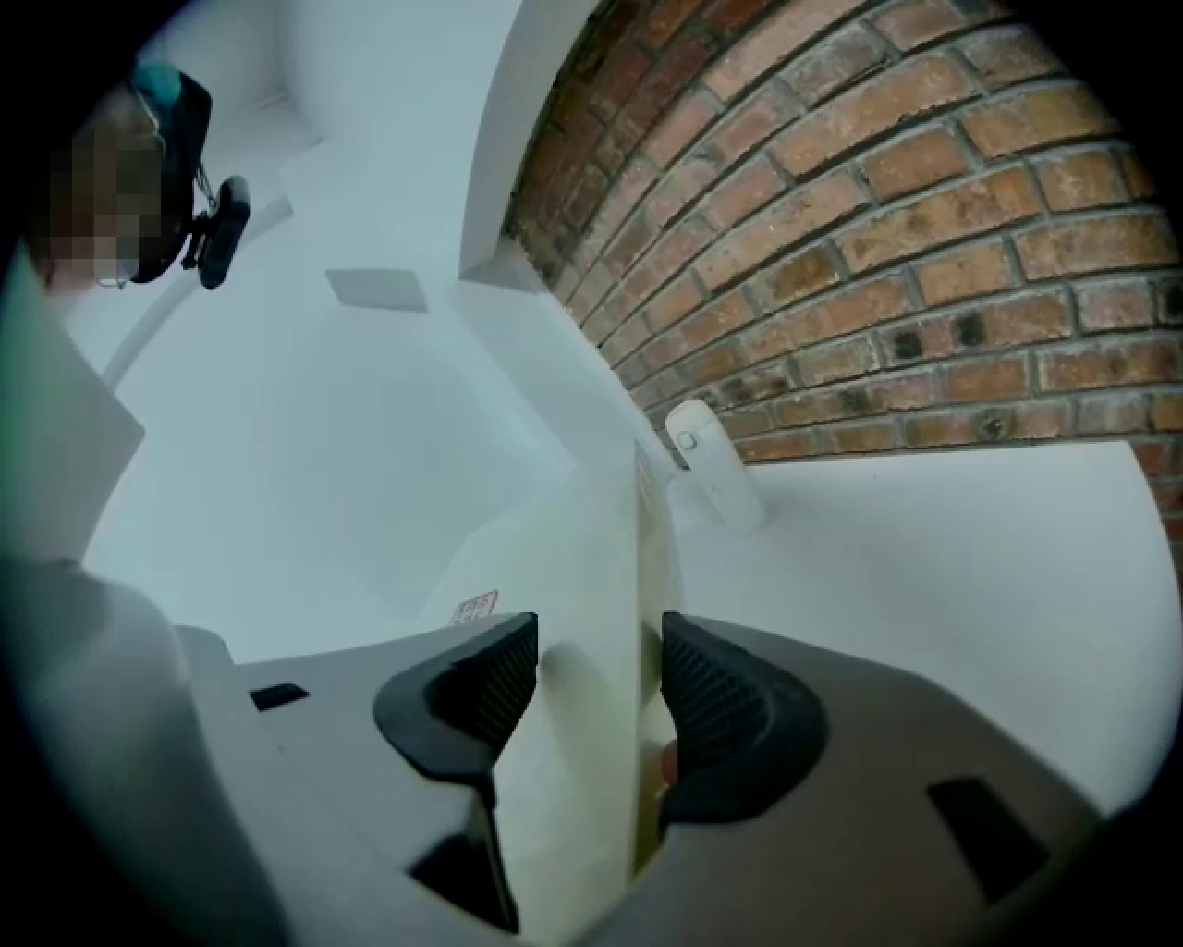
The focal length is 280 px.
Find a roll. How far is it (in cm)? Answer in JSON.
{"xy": [712, 463], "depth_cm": 34.5}
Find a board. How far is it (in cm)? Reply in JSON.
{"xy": [581, 574], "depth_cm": 13.9}
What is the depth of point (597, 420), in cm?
63.9
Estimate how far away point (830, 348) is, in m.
0.28
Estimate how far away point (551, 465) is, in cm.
70.6
